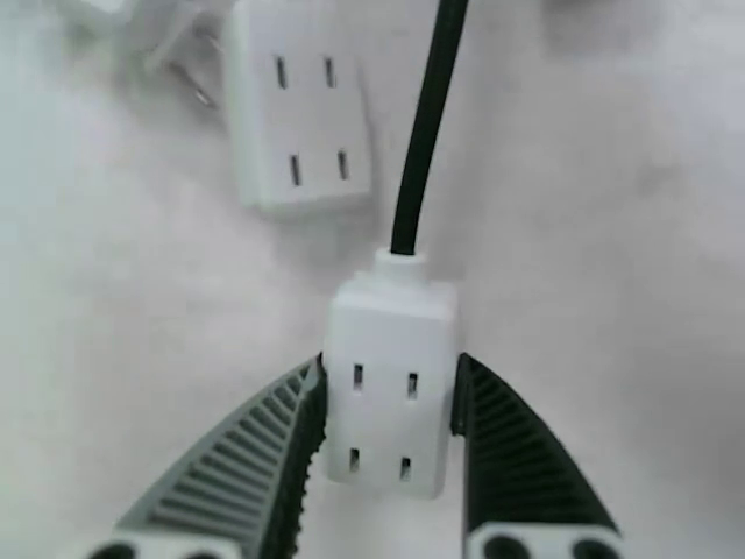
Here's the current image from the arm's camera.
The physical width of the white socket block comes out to 2.8 cm.
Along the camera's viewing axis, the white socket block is 10.7 cm out.
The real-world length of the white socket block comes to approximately 5.1 cm.
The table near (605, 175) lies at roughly 13.4 cm from the camera.
